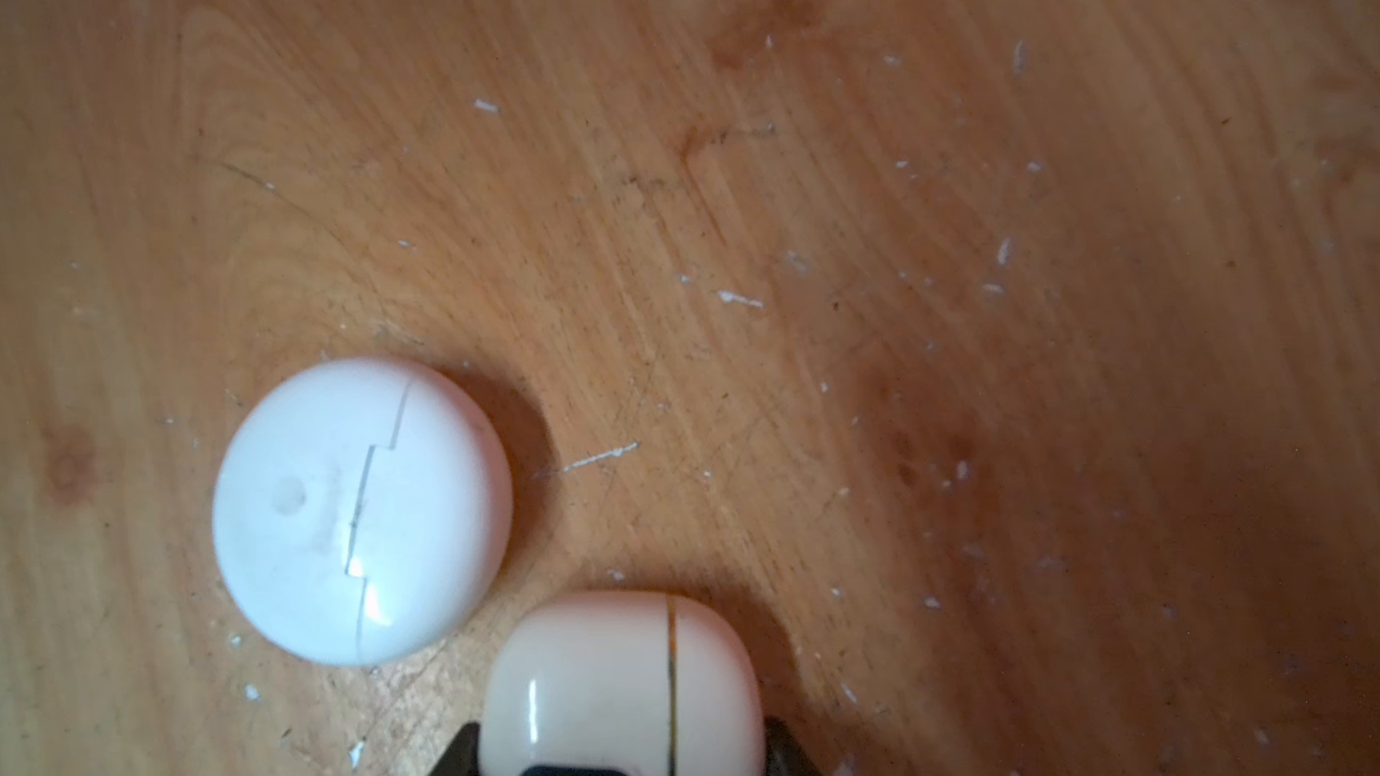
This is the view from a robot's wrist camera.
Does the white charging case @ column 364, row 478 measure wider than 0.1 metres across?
nope
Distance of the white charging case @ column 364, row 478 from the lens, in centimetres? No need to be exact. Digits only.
9
